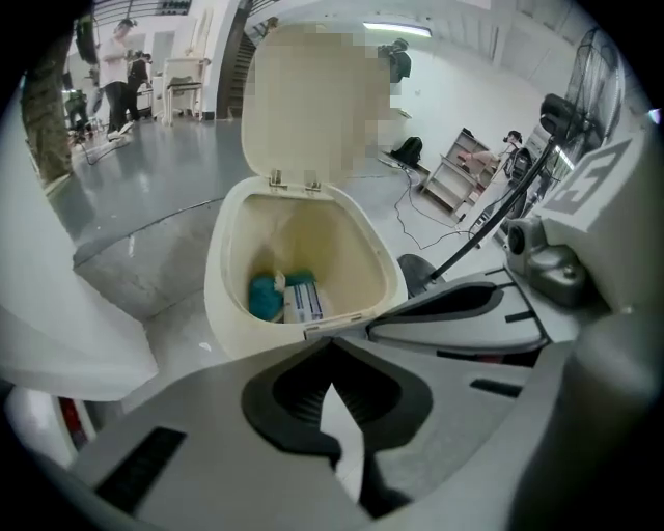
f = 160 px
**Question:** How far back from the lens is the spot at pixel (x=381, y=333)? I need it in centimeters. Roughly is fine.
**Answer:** I'd estimate 10 cm.

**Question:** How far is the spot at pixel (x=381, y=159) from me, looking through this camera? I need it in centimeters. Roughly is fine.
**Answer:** That's 149 cm.

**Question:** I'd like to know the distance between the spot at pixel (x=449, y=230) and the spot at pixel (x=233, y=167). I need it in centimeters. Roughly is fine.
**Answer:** ~210 cm

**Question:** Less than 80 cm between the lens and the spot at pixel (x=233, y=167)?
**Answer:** yep

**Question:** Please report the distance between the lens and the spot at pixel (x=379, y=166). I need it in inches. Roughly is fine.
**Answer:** Somewhere near 45 in.

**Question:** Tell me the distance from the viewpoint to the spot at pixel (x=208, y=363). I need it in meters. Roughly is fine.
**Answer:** Depth: 0.33 m.

